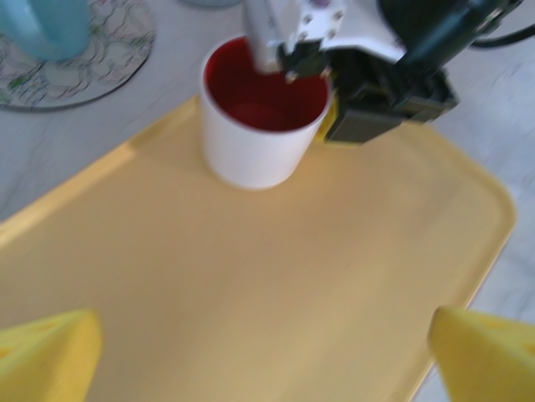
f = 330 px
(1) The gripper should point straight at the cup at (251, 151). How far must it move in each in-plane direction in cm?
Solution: left by 0.8; up by 0.9
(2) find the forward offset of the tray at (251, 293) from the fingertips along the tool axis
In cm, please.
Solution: 11.3
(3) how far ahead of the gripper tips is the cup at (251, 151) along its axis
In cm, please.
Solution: 13.7
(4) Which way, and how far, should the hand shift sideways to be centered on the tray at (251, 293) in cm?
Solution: left by 0.9
